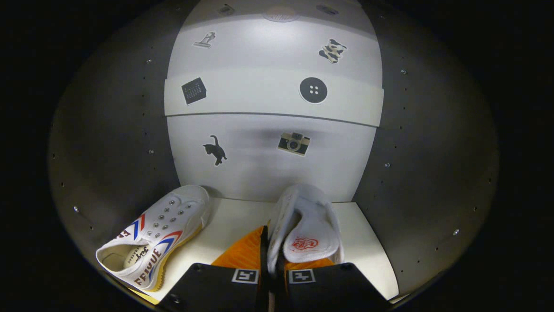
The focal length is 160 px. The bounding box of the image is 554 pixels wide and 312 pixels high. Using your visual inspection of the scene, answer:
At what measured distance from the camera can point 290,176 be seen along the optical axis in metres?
0.250

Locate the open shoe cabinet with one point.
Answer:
(418, 145)

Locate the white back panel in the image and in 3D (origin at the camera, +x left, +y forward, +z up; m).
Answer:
(271, 145), at (0.008, 0.227, 0.018)

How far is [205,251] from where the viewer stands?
0.140 meters

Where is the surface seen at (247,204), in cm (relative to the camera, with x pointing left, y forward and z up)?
(5.0, 24.4, -9.3)

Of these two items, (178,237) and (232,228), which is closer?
(178,237)

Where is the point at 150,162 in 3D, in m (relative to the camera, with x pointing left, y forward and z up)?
(0.186, 0.173, -0.006)

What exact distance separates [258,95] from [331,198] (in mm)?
237

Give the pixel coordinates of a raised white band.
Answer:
[271, 95]

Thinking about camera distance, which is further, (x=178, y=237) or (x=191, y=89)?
(x=191, y=89)

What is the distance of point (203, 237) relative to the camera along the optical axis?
16.3 centimetres

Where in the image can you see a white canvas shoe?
[307,226]

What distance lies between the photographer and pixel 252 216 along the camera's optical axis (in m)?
0.218

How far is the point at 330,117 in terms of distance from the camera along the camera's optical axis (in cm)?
20.9

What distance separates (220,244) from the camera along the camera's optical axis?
15.8 centimetres

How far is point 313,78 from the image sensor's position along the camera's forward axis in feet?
0.610

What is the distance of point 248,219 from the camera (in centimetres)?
21.1

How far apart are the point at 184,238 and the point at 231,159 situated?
0.492ft

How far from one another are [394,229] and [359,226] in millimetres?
66
